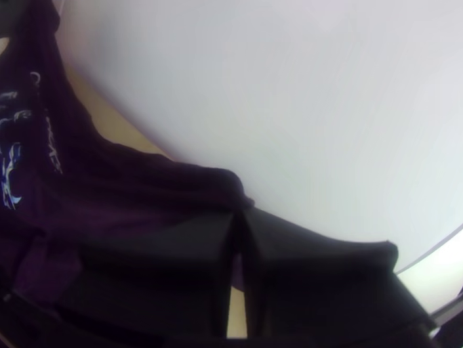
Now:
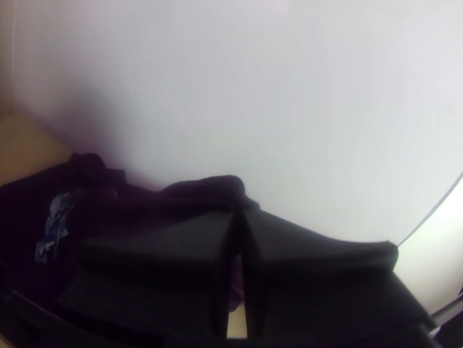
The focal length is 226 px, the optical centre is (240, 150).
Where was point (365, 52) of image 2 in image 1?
[415, 78]
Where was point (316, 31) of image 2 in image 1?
[376, 47]
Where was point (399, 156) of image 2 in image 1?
[422, 184]
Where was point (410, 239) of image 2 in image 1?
[409, 269]
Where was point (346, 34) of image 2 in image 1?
[402, 57]
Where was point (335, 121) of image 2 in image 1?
[374, 135]
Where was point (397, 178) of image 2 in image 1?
[414, 205]
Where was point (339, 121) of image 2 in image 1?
[377, 136]
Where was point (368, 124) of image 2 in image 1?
[402, 145]
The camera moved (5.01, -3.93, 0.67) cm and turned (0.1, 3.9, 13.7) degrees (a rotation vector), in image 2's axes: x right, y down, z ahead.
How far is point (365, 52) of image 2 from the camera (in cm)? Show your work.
Same point in image 1: (415, 78)
Lens distortion: too large to triangulate
Depth by eye ≈ 37.7 cm
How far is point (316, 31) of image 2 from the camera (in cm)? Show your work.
Same point in image 1: (376, 47)
Lens distortion: too large to triangulate
Depth by eye ≈ 38.3 cm
